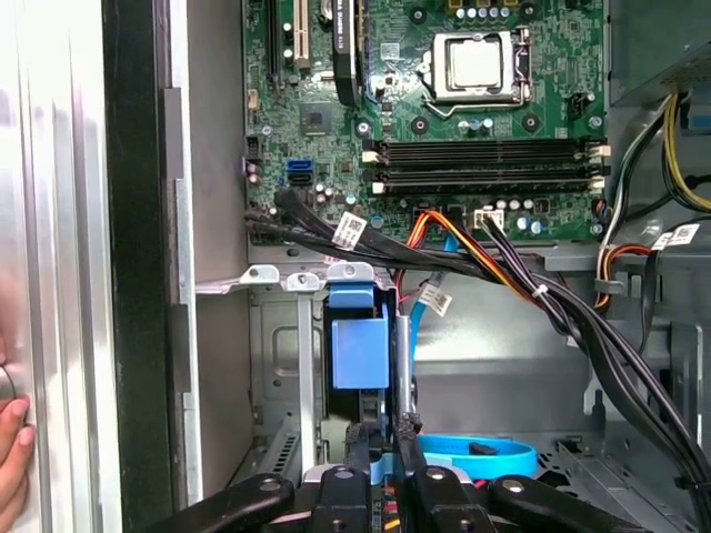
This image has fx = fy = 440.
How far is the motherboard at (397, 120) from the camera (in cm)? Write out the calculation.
Real size ~ 24.4 cm
Edge pixels: (247, 120), (604, 120)
Size in the image = 604 - 247 = 357 px
Depth = focal length * real size / size in the image = 440 * 24.4 / 357 = 30.1 cm
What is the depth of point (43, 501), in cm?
33.8
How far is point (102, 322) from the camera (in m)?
0.332
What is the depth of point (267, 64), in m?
0.302
